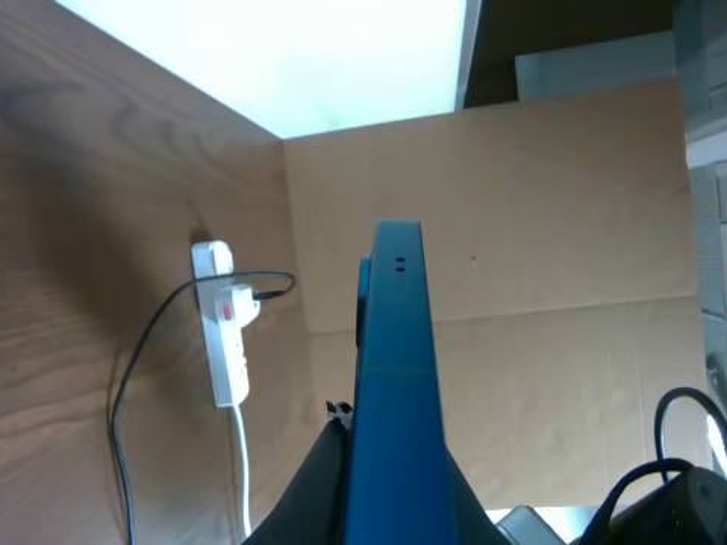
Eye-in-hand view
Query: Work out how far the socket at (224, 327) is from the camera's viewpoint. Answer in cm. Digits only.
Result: 61.4
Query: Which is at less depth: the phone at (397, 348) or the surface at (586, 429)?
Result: phone at (397, 348)
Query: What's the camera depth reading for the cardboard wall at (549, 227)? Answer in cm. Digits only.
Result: 92.2
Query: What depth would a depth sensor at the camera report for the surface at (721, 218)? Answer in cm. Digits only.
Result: 284.6
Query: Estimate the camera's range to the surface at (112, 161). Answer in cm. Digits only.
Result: 47.8
